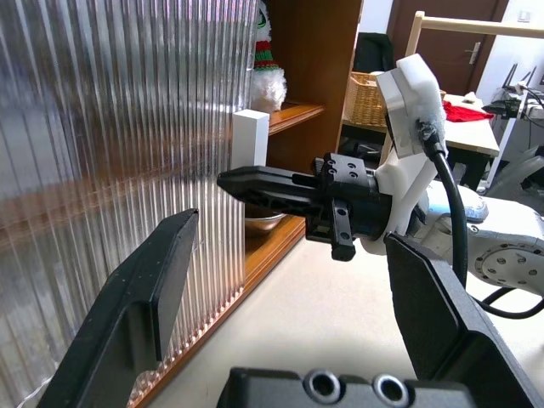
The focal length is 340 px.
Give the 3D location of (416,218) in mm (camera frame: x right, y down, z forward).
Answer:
(99, 9, 229)

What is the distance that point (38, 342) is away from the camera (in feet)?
0.475

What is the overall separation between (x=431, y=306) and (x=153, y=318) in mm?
64

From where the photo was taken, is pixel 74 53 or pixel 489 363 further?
pixel 74 53

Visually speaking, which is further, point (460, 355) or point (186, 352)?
point (186, 352)

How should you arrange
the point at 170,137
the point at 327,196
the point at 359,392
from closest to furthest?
the point at 359,392 → the point at 170,137 → the point at 327,196

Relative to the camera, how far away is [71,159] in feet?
0.440

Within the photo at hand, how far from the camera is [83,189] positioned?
0.143 meters

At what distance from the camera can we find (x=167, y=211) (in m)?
0.194

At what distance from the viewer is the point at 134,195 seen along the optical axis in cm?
16.9

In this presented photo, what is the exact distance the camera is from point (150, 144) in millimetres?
168

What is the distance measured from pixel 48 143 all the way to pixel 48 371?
10.7 cm

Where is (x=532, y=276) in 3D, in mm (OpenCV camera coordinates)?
(185, 51, 235)

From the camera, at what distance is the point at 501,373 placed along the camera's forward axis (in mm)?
65

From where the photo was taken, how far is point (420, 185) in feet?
0.667

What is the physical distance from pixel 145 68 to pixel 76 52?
0.108 feet

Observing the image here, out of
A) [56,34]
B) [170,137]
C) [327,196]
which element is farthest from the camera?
[327,196]

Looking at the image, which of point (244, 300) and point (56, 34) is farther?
point (244, 300)

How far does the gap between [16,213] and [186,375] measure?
0.617 feet

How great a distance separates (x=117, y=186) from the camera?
158mm

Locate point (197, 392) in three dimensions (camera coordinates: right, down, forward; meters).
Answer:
(-0.056, 0.139, 0.245)

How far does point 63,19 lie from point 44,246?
87 millimetres

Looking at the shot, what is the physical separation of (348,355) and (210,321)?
0.399ft
